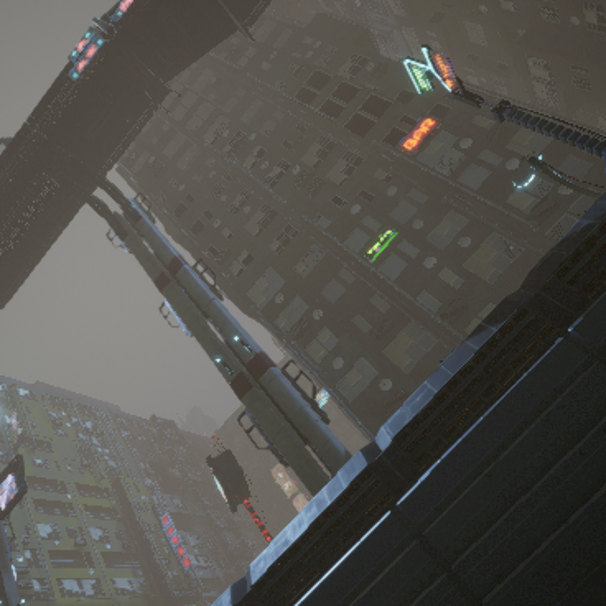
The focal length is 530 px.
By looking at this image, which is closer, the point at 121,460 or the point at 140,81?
the point at 140,81

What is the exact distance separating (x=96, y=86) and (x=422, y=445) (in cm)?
2862

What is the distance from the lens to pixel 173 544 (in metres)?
54.9

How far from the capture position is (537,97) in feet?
128

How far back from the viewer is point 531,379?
13.1 m

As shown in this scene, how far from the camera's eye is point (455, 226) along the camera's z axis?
29175mm

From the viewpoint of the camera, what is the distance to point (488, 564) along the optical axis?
470 inches

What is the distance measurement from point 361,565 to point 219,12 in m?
29.9

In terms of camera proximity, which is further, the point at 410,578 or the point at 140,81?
the point at 140,81

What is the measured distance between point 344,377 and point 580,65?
23.1m

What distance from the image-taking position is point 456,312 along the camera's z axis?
25044 mm

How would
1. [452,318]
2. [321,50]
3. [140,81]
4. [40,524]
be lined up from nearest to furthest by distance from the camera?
[452,318] → [140,81] → [321,50] → [40,524]

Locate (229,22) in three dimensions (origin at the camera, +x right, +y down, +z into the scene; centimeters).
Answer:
(-441, -1625, 3144)

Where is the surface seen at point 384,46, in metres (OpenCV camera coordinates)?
(7.40, -23.91, 51.90)

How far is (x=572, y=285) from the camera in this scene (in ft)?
46.7

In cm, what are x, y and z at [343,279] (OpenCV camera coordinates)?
(224, -131, 3144)

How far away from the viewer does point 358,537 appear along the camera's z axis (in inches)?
559

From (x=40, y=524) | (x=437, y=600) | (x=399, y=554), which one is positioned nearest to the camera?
(x=437, y=600)

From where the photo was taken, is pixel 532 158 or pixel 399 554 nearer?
pixel 399 554

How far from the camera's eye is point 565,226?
2470 centimetres

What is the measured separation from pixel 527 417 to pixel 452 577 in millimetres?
4150

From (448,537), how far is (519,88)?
3896 cm

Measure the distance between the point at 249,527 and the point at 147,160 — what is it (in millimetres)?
54419
